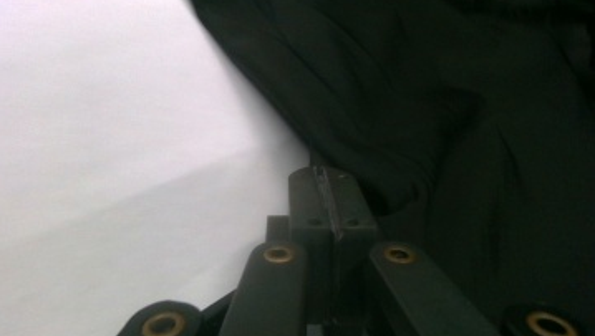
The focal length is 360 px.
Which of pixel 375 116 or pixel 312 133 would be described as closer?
pixel 312 133

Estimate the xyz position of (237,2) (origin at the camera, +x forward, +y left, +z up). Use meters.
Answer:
(0.168, 0.028, 0.077)

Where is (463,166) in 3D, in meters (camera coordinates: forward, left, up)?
(0.179, -0.081, 0.001)

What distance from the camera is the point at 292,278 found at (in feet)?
0.211

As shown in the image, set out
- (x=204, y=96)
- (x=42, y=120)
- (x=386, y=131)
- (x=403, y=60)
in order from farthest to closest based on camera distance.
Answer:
(x=403, y=60) → (x=386, y=131) → (x=204, y=96) → (x=42, y=120)

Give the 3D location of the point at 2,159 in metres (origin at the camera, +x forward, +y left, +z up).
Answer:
(0.104, 0.089, 0.003)

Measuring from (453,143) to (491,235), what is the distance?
48 millimetres

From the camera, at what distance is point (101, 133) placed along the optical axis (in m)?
0.120

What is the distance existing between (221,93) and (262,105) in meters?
0.018

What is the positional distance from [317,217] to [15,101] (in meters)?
0.106

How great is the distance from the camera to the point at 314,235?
7.8 centimetres

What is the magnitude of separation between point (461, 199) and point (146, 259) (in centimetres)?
13.7

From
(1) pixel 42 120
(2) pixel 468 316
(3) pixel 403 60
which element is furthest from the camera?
(3) pixel 403 60

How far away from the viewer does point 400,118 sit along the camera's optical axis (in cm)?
17.5

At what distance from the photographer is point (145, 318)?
5.7 cm

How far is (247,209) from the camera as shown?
12.9cm

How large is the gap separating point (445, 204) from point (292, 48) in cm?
9.9

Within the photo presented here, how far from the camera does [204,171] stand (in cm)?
12.9

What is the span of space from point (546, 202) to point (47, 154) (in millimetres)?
220

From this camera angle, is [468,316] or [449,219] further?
[449,219]

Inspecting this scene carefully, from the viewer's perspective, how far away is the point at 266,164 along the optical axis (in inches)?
5.51

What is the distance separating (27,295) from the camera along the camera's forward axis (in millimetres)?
92
